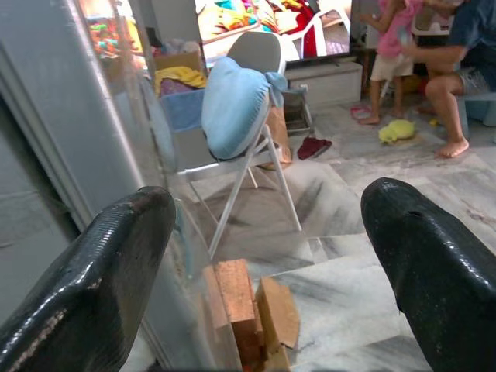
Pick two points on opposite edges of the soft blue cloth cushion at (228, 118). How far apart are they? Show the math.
Actual span: about 29.1 cm
Endpoints: (214, 156), (247, 69)
Span in pixels = sqrt((247 - 214)^2 + (156 - 69)^2) = 93 px
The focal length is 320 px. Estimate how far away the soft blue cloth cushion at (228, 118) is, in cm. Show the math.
Depth = focal length * actual span / span in pixels = 320 * 29.1 / 93 = 100.1 cm
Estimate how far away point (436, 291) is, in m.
0.07
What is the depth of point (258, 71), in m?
1.03
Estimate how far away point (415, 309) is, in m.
0.07
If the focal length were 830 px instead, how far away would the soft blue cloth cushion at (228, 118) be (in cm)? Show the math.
Depth = focal length * actual span / span in pixels = 830 * 29.1 / 93 = 259.7 cm
